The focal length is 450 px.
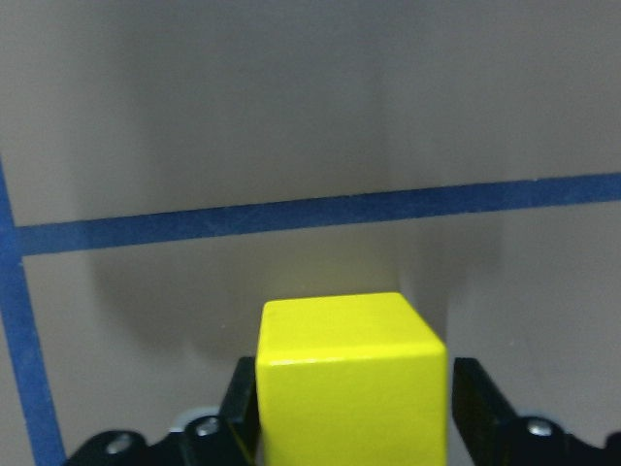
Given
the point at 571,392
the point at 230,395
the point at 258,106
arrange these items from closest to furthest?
the point at 230,395 < the point at 258,106 < the point at 571,392

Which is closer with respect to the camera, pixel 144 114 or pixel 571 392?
pixel 144 114

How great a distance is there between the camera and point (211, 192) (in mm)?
152

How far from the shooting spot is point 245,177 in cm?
15.2

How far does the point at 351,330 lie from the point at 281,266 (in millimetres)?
40

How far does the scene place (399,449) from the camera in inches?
4.68

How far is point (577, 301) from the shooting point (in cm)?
16.9

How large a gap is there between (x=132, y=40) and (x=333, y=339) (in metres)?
0.111

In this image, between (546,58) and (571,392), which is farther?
(571,392)

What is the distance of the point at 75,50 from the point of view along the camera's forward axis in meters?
0.141

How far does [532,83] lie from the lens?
0.154 metres

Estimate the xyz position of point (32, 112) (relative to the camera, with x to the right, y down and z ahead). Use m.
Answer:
(-0.090, -0.039, 0.143)

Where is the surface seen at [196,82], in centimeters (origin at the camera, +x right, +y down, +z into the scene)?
(-3.8, -4.9, 14.5)

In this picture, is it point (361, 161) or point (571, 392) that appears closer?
point (361, 161)

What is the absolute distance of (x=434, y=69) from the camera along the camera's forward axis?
0.151 metres

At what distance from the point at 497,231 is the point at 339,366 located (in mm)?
84

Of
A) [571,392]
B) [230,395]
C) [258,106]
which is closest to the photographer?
[230,395]

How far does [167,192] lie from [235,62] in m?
0.048

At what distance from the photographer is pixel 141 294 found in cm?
15.6

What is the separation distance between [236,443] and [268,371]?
1.8cm

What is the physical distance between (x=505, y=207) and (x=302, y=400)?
0.325 feet

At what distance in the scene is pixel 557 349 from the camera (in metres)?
0.171

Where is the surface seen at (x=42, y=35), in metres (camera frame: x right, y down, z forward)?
(-0.084, -0.062, 0.139)
